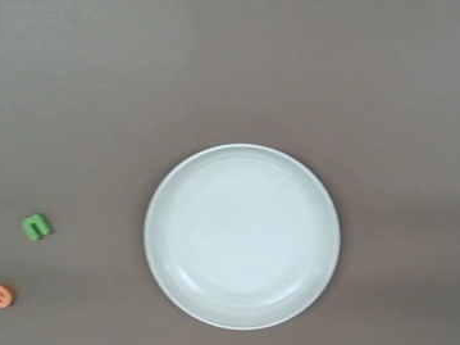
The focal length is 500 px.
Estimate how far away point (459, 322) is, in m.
0.554
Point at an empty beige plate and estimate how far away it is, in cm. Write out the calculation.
Location: (242, 237)
Opposite edges: (144, 237), (340, 237)
Apparent size = 340 - 144 = 196 px
True size ~ 20.1 cm
Depth = focal length * true size / apparent size = 500 * 20.1 / 196 = 51.3 cm
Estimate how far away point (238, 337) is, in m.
0.567
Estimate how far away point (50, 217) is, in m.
0.532
